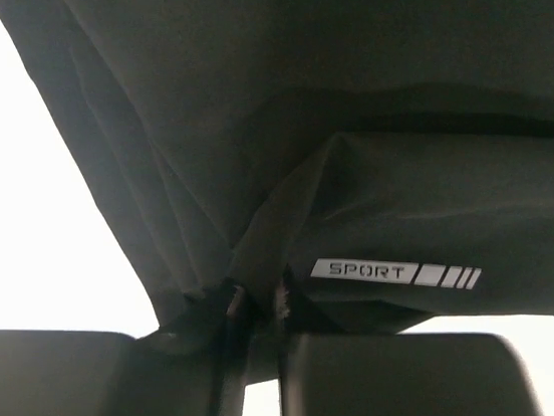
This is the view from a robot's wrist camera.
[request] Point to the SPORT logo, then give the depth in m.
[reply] (395, 272), 0.166 meters
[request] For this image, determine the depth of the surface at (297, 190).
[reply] 0.132 meters.
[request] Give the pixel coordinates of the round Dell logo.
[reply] Round Dell logo not found.
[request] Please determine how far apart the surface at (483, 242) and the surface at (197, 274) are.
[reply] 0.119 meters.
